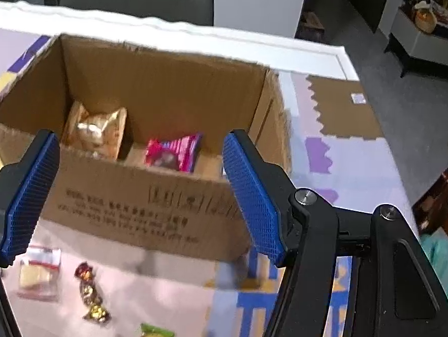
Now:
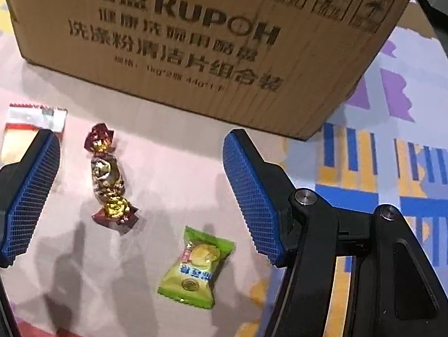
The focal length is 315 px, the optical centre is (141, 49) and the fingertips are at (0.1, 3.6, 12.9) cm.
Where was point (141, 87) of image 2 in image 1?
[110, 236]
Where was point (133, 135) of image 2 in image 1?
[106, 266]
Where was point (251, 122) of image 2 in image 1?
[188, 254]
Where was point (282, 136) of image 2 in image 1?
[213, 260]
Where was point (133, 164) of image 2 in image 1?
[107, 286]
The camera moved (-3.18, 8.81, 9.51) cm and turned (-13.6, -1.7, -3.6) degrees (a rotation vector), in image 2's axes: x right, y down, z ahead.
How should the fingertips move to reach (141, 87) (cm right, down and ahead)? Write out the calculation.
In image 1: (110, 236)
Lens distortion: too large to triangulate
Depth ≈ 21.3 cm
Right of the camera = (x − centre x) × depth / focal length = (141 − 141) × 21.3 / 315 = 0.0 cm
Down from the camera = (y − centre y) × depth / focal length = (87 − 49) × 21.3 / 315 = 2.6 cm
From the fingertips = (right, down, depth) − fingertips = (0.0, 2.6, 21.3) − (0.1, 3.6, 12.9) = (-0.1, -1.0, 8.4) cm
Between the fingers? no
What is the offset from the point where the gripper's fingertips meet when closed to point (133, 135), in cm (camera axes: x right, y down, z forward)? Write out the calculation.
In image 1: (106, 266)
Lens distortion: too large to triangulate
Depth ≈ 20.5 cm
Right of the camera = (x − centre x) × depth / focal length = (133 − 141) × 20.5 / 315 = -0.5 cm
Down from the camera = (y − centre y) × depth / focal length = (135 − 49) × 20.5 / 315 = 5.6 cm
From the fingertips = (right, down, depth) − fingertips = (-0.5, 5.6, 20.5) − (0.1, 3.6, 12.9) = (-0.6, 2.0, 7.6) cm
Between the fingers? no
